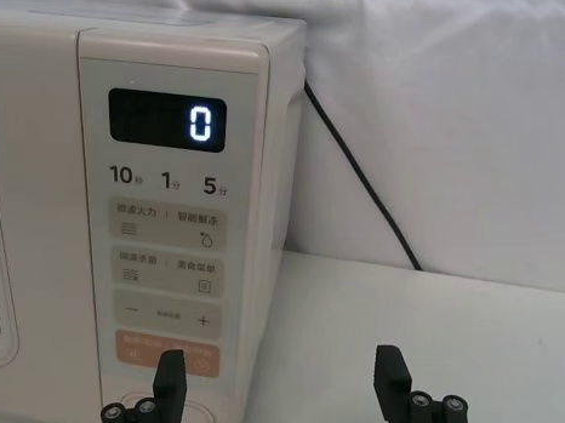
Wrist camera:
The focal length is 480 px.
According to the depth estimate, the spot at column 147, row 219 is 228 mm from the camera.
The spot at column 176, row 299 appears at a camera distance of 245 mm.
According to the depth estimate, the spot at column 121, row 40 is 197 mm from the camera.
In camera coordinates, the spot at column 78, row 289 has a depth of 251 mm.
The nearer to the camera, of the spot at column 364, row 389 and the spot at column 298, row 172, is the spot at column 364, row 389.
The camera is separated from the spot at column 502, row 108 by 465 mm.
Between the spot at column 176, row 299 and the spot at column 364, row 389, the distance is 203 mm.
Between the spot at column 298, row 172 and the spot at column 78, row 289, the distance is 316 mm.
